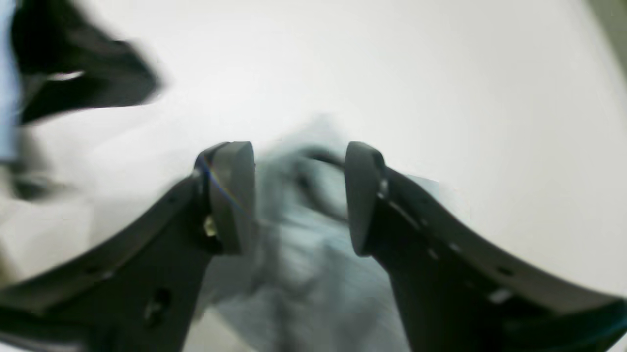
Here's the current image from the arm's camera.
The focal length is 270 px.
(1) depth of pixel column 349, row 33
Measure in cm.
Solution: About 26.1cm from the camera.
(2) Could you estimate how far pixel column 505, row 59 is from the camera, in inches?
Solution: I'd estimate 12.1in.
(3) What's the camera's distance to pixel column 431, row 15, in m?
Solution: I'd say 0.285m.
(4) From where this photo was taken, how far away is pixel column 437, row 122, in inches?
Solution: 11.1in or so.
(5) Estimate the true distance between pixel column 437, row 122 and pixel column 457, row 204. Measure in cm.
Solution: They're about 9.0cm apart.
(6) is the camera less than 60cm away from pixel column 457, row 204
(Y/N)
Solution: Y
